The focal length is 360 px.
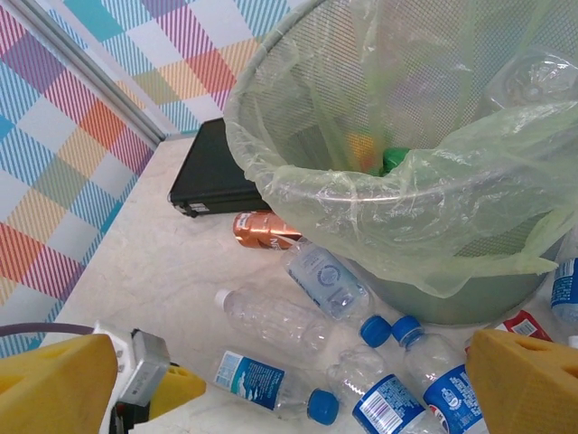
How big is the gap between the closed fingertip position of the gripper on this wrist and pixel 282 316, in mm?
347

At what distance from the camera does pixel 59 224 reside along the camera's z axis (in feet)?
2.52

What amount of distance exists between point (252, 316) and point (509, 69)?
364 millimetres

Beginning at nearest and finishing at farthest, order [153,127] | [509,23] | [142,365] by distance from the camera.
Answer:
[142,365] → [509,23] → [153,127]

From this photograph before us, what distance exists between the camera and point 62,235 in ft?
2.54

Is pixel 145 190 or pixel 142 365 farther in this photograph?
pixel 145 190

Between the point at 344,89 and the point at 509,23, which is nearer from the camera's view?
the point at 509,23

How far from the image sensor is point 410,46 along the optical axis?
34.9 centimetres

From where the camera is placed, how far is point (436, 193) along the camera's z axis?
0.495 ft

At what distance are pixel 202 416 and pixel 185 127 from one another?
68.1 centimetres

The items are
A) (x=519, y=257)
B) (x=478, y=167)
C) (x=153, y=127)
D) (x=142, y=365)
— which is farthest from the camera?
(x=153, y=127)

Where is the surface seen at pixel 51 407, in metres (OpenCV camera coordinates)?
(-0.046, 0.037, 0.069)

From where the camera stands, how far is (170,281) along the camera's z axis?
61.8cm

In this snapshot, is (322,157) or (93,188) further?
(93,188)

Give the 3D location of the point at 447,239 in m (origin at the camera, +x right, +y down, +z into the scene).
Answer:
(0.072, 0.009, 0.156)

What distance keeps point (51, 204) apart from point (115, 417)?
629 millimetres

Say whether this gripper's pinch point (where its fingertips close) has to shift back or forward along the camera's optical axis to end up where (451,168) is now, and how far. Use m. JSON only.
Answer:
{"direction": "forward", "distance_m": 0.053}

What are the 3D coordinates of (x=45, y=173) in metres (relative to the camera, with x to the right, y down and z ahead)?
(-0.505, -0.095, 0.742)

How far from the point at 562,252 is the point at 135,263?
669 millimetres

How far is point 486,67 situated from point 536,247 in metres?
0.21

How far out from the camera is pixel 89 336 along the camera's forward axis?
0.283 ft

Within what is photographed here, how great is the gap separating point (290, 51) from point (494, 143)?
234 mm

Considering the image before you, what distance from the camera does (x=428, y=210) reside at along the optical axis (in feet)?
0.51

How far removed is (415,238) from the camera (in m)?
0.16

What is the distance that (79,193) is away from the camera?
2.633ft

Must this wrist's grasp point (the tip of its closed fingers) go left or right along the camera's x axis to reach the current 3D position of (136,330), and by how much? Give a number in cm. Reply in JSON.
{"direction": "left", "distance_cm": 12.6}

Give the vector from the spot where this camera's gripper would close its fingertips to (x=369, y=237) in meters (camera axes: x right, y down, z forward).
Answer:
(0.040, -0.026, 0.079)
